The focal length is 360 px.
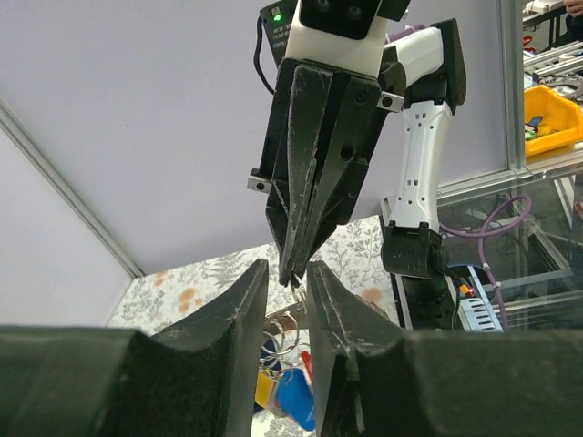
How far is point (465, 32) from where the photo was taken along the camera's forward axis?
63.4 centimetres

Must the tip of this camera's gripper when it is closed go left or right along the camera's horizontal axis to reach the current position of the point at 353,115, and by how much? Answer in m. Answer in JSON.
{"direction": "right", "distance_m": 0.038}

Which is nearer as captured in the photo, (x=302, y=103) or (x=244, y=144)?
(x=302, y=103)

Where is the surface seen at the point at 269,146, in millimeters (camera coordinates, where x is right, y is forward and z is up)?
(-17, 241, 52)

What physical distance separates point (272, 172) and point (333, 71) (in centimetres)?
8.0

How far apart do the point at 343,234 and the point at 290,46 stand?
2.040 feet

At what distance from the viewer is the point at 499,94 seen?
689 mm

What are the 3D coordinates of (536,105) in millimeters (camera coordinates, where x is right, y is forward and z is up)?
(592, 854, 289)

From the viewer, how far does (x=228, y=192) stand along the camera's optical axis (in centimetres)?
87.6

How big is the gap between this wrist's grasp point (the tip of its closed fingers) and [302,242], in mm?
50

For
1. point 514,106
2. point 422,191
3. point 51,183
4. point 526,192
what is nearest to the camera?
point 422,191

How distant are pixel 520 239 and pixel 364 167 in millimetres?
749

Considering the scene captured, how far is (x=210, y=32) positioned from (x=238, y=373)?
2.395 feet

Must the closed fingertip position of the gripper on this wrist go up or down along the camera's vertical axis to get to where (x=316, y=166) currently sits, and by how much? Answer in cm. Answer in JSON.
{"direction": "up", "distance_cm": 5.2}

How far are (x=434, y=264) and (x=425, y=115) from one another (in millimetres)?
219

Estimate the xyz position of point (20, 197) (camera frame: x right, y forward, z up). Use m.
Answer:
(-0.614, 0.786, 0.059)

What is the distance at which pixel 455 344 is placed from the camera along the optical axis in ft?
0.107

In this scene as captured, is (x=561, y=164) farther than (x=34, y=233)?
No

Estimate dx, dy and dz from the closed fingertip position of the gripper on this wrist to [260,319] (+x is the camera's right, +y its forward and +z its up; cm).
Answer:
(-0.7, -3.5, -1.2)

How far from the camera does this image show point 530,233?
0.805 metres

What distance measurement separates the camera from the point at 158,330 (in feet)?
2.588

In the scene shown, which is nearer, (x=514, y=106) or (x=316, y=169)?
(x=316, y=169)

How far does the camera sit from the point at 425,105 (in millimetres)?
518

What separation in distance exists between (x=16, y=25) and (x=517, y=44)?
94.4 centimetres

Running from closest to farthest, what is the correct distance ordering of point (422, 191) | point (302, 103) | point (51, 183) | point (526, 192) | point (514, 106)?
point (302, 103) → point (422, 191) → point (514, 106) → point (526, 192) → point (51, 183)

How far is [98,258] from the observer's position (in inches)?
37.37

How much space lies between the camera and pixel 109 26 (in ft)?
2.212
